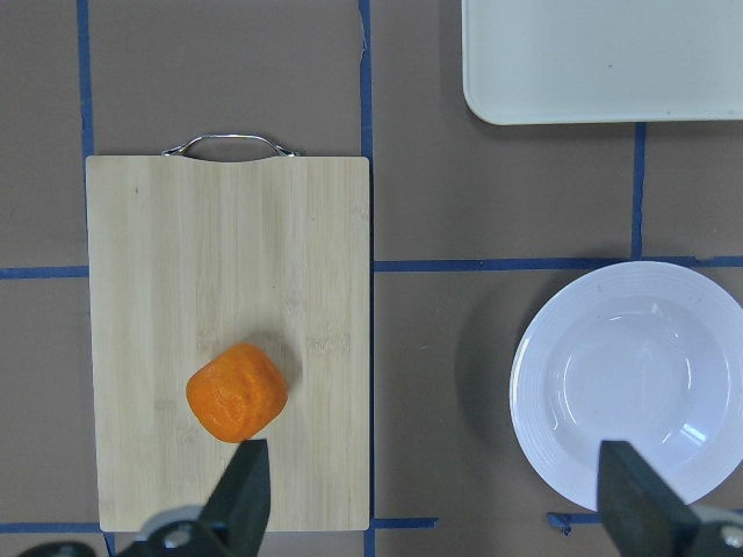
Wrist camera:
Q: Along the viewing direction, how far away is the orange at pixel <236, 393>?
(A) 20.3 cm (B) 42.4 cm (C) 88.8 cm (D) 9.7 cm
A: B
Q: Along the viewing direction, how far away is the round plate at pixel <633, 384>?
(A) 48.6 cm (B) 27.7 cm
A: A
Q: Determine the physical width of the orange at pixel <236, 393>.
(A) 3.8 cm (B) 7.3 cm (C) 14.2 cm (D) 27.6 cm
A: B
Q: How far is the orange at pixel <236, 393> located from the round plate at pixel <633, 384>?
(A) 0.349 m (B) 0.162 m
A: A
